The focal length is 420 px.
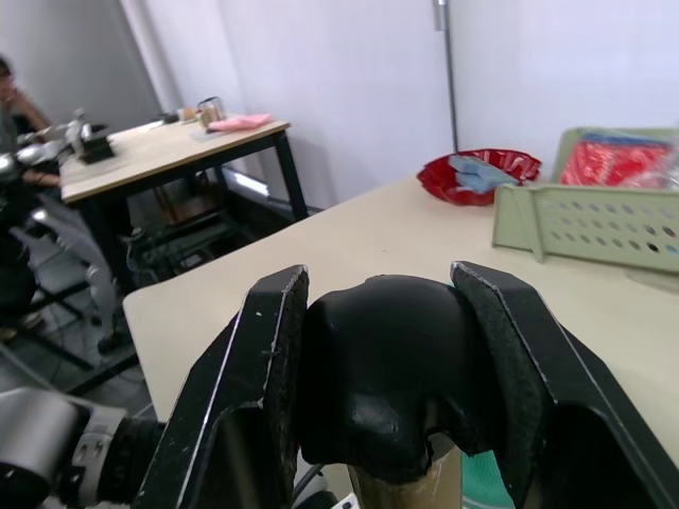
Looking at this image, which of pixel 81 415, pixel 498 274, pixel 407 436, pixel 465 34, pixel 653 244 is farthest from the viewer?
pixel 465 34

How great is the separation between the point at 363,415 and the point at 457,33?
1.073 m

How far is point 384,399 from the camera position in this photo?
0.215ft

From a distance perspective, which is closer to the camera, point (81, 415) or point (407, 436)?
point (407, 436)

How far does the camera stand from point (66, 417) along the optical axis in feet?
1.000

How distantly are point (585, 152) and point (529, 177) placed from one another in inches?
3.87

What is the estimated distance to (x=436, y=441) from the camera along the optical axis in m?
0.073

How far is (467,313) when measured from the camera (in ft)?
0.260

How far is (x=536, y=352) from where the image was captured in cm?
6.1

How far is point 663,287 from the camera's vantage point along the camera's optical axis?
1.587ft

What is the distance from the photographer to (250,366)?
6.2 cm

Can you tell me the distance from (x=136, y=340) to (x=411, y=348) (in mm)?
651

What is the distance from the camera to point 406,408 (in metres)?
0.065

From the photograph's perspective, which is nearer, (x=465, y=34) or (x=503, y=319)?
(x=503, y=319)

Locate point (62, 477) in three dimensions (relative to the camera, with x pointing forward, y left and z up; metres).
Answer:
(0.285, 0.192, -0.155)

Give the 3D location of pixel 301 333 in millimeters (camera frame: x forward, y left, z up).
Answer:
(82, 8, -16)

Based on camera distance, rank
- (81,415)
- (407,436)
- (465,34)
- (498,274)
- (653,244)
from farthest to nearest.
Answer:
(465,34), (653,244), (81,415), (498,274), (407,436)

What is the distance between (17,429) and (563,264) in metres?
0.600

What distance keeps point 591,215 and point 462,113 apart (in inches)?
23.87

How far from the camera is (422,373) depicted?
0.224 ft

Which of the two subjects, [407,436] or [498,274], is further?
[498,274]

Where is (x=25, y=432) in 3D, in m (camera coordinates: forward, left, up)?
(0.286, 0.218, -0.124)

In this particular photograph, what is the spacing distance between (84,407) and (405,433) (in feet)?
1.128
